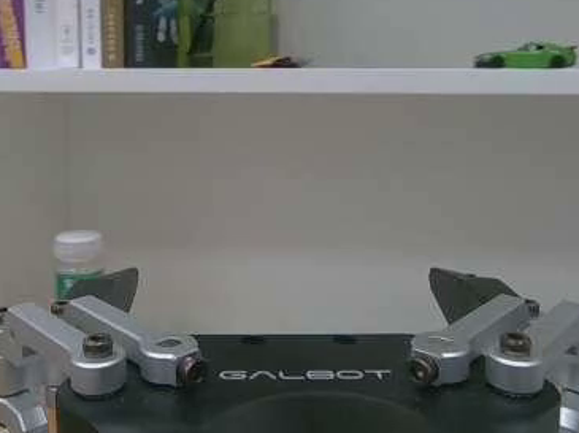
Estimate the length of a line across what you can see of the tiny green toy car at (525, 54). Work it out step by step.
True size ≈ 7.7 cm
Edge pixels: (481, 54), (576, 54)
Apparent size = 576 - 481 = 95 px
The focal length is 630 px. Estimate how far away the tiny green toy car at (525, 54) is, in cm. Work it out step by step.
Depth = focal length * true size / apparent size = 630 * 7.7 / 95 = 51.1 cm
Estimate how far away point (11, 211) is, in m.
0.62
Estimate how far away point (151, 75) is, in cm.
47.6
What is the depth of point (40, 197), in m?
0.68
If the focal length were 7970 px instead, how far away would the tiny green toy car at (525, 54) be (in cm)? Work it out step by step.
Depth = focal length * true size / apparent size = 7970 * 7.7 / 95 = 646.0 cm
